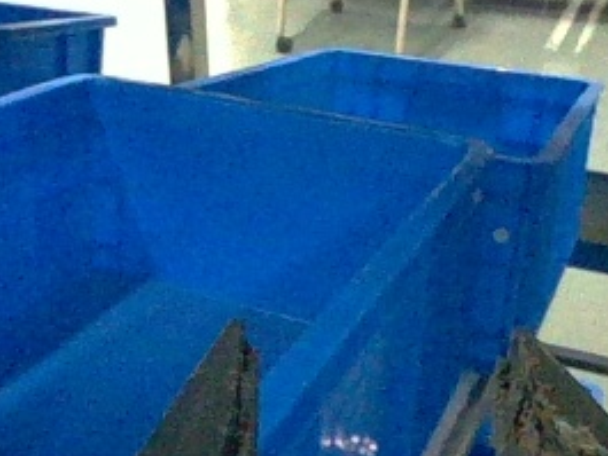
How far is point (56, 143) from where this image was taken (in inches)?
26.28

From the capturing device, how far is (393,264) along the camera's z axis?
1.375 feet

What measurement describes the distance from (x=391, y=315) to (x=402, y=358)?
5.3 centimetres

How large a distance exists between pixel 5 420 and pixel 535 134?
0.66 m

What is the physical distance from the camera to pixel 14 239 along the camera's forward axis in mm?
646

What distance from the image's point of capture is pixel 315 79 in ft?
3.37

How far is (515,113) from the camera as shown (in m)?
1.01

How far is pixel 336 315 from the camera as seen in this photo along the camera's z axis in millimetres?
369

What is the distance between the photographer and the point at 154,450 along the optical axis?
0.08m

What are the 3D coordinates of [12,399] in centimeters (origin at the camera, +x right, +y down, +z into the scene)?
(-18.1, 10.7, 57.9)

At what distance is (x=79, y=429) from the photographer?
1.838 feet

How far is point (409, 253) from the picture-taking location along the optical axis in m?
0.43

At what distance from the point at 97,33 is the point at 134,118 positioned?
1.776 ft

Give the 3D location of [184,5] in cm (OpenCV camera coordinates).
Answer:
(-14.3, -26.7, 108.2)

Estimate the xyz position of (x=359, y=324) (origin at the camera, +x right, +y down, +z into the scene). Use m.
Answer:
(0.022, 0.038, 0.369)

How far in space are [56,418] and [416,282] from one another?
0.25 m
